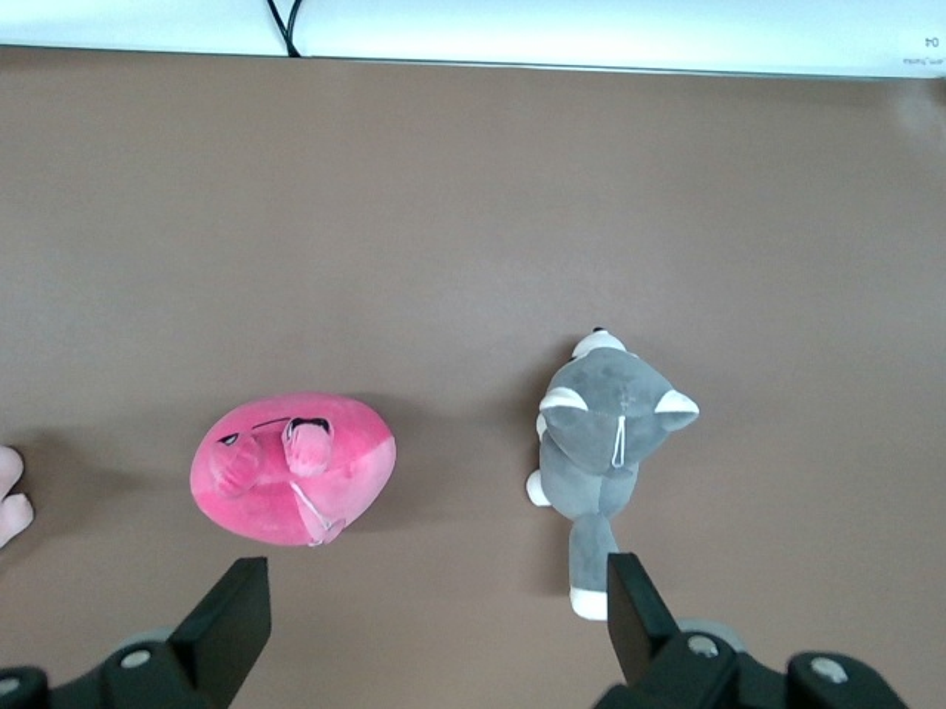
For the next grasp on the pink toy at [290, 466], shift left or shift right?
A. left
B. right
A.
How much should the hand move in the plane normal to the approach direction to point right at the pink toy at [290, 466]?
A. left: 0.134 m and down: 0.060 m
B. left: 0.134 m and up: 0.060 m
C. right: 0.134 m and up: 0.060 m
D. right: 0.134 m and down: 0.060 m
A.
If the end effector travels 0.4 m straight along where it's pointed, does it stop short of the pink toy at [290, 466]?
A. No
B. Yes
A.
